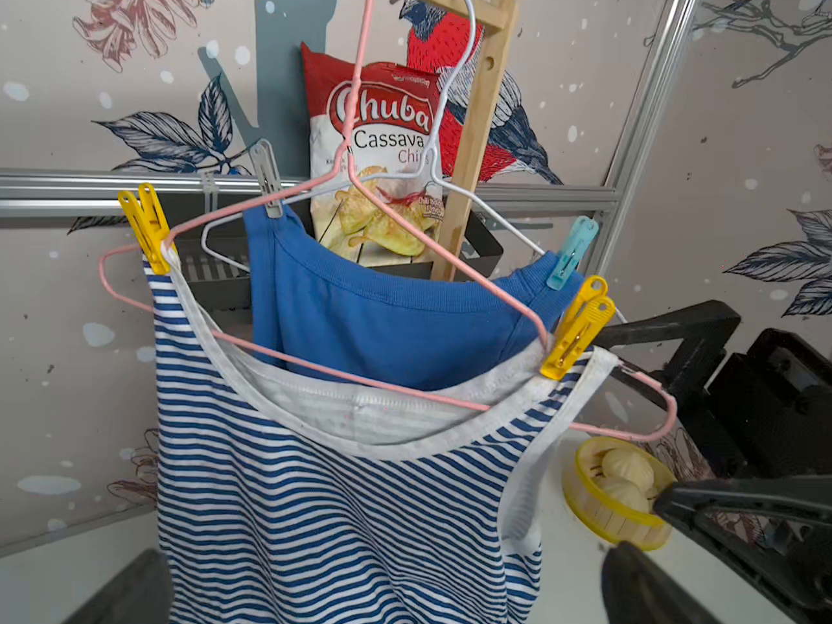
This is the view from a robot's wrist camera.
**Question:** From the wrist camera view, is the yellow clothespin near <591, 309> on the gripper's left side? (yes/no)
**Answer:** no

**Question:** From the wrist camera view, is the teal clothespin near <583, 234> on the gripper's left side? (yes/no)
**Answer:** no

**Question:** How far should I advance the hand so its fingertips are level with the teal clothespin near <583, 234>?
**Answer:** Around 25.9 centimetres forward.

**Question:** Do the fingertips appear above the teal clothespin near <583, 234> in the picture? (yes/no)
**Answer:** No.

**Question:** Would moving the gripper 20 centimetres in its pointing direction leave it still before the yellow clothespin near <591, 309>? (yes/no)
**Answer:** no

